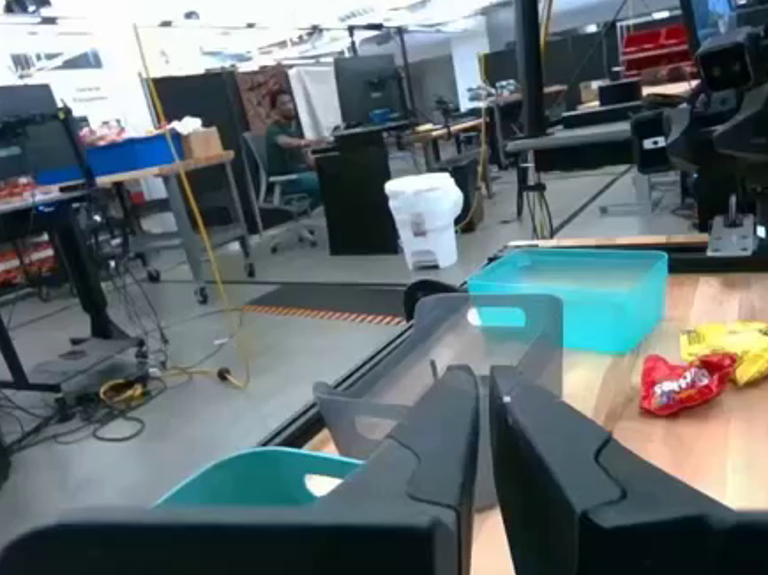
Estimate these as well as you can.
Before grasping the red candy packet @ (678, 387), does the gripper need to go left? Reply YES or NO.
NO.
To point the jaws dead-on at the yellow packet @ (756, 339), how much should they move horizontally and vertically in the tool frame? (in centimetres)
right: 25.9; down: 14.5
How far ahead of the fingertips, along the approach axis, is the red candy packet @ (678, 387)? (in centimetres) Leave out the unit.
28.5
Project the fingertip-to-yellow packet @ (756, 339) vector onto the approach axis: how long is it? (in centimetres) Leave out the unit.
33.3
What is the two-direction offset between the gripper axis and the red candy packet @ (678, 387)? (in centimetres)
right: 17.7; down: 16.2
